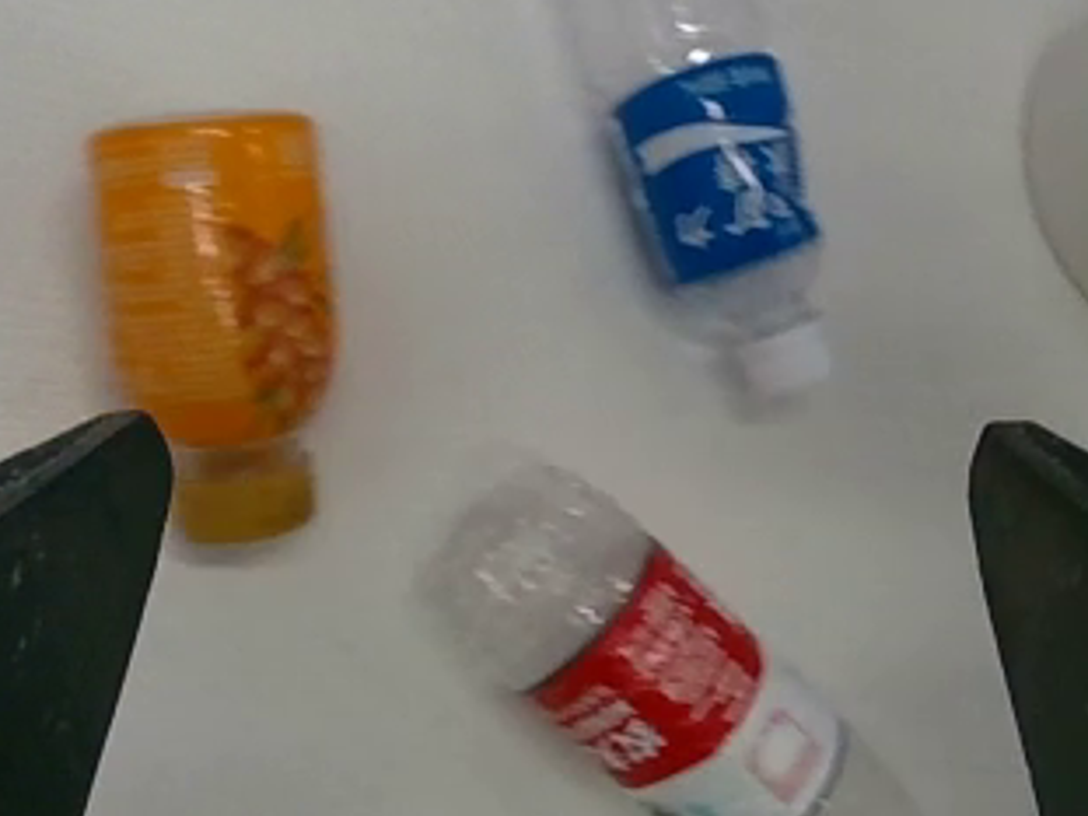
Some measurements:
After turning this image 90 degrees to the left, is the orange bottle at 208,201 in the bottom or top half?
bottom
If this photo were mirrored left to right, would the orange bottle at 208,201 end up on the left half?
no
